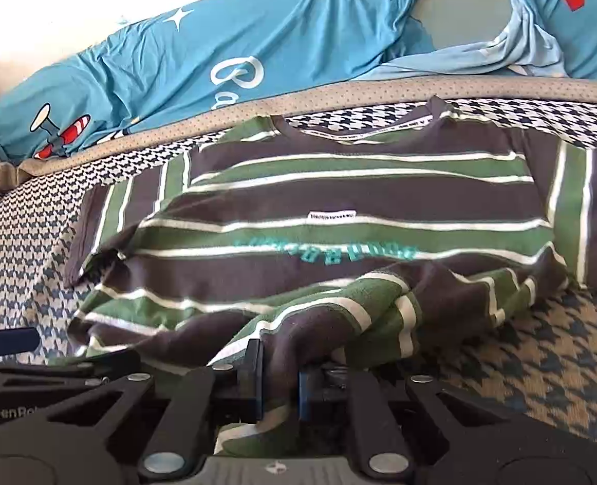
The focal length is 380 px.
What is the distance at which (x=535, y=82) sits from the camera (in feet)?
1.233

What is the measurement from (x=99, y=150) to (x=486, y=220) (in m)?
0.550

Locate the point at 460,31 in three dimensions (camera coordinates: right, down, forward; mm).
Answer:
(206, -265, 398)

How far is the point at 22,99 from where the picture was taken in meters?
0.560

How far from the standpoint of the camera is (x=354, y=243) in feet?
0.903

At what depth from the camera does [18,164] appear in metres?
0.626

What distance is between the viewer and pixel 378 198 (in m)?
0.303

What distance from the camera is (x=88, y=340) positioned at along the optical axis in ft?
0.876

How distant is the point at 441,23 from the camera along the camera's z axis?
0.399 meters

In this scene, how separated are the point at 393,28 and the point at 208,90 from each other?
264 millimetres

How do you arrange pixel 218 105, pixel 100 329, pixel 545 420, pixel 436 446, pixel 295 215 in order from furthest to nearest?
pixel 218 105, pixel 295 215, pixel 100 329, pixel 545 420, pixel 436 446

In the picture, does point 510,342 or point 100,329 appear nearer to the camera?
point 510,342

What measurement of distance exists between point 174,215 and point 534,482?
33.5cm

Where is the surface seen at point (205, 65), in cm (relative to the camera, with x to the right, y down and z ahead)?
(-12.7, -25.0, 48.7)

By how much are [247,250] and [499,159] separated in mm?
233

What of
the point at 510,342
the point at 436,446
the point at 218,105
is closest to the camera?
the point at 436,446

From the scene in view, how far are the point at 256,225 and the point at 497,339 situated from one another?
20.8 centimetres

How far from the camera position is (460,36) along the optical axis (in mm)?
401

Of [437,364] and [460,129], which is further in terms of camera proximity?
[460,129]

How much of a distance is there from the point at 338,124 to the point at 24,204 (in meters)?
0.502

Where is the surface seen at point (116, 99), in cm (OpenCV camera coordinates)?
(-28.2, -23.0, 52.8)

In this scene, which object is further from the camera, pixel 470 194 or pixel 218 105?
pixel 218 105

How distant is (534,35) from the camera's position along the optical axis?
35.7 centimetres
